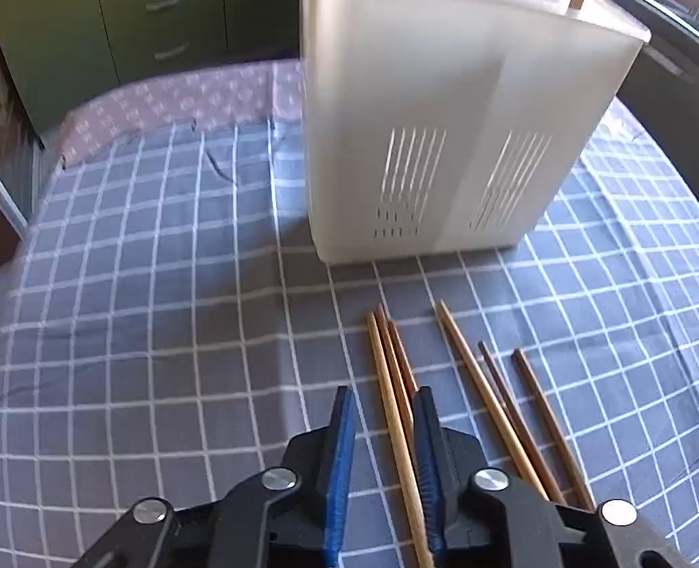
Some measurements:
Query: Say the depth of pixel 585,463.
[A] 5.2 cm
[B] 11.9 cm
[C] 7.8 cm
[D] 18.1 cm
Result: [D]
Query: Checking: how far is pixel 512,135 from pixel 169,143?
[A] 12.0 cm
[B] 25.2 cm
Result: [B]
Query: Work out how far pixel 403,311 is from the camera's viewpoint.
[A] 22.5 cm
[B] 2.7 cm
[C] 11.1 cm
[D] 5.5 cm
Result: [A]
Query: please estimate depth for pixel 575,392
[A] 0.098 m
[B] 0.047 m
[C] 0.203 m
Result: [C]
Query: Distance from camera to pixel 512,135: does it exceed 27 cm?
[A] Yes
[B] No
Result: [B]
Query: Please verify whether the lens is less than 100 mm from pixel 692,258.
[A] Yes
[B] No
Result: [B]
